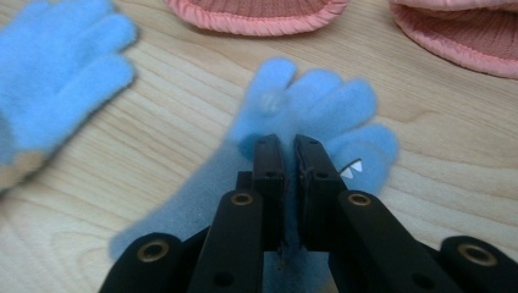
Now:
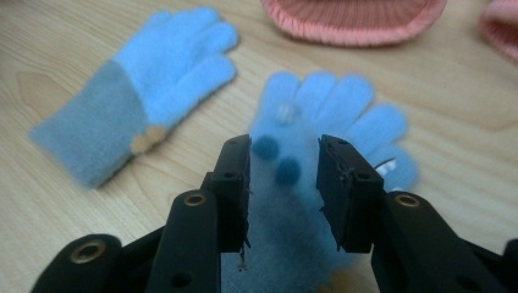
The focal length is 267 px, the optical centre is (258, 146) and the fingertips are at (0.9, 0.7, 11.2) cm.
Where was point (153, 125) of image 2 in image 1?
[24, 150]
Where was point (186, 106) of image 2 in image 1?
[72, 121]
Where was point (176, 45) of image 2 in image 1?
[56, 45]
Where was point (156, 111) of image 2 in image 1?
[30, 131]
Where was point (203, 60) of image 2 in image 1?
[92, 62]
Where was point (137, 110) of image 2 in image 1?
[2, 132]
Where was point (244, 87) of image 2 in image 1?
[146, 91]
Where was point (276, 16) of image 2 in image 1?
[176, 5]
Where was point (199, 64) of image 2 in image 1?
[87, 67]
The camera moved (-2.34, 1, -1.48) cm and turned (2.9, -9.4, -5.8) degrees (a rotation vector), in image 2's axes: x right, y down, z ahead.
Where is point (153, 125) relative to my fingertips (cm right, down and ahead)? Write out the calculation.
Match in image 1: (24, 150)
Lens distortion: small
Without the rotation = (24, 150) rotated by (-2.9, 9.4, 5.8) degrees = (92, 143)
Parallax in x = 92 − 153 = -61 px
Pixels from centre = 92 − 258 = -166 px
Depth = (focal length × move right − pixels from centre × move ahead) ÷ parallax = (267 × (-2.34) − (-166) × (-1.48)) ÷ (-61) = (-624.78 − 245.68) ÷ (-61) = -870.46 ÷ (-61) = 14.3 cm
Right of the camera = (x − centre x) × depth ÷ focal length = (153 − 258) × 14.3 ÷ 267 = -5.6 cm
Down from the camera = (y − centre y) × depth ÷ focal length = (125 − 146) × 14.3 ÷ 267 = -1.1 cm
From the fingertips = (right, down, depth) − fingertips = (-5.6, -1.1, 14.3) − (0.9, 0.7, 11.2) = (-6.5, -1.8, 3.1) cm
Between the fingers? no
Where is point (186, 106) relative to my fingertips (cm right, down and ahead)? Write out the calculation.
Match in image 1: (72, 121)
Lens distortion: small
Without the rotation = (72, 121) rotated by (-2.9, 9.4, 5.8) degrees = (134, 121)
Parallax in x = 134 − 186 = -52 px
Pixels from centre = 134 − 258 = -124 px
Depth = (focal length × move right − pixels from centre × move ahead) ÷ parallax = (267 × (-2.34) − (-124) × (-1.48)) ÷ (-52) = (-624.78 − 183.52) ÷ (-52) = -808.3 ÷ (-52) = 15.5 cm
Right of the camera = (x − centre x) × depth ÷ focal length = (186 − 258) × 15.5 ÷ 267 = -4.2 cm
Down from the camera = (y − centre y) × depth ÷ focal length = (106 − 146) × 15.5 ÷ 267 = -2.3 cm
From the fingertips = (right, down, depth) − fingertips = (-4.2, -2.3, 15.5) − (0.9, 0.7, 11.2) = (-5.1, -3.0, 4.3) cm
Between the fingers? no
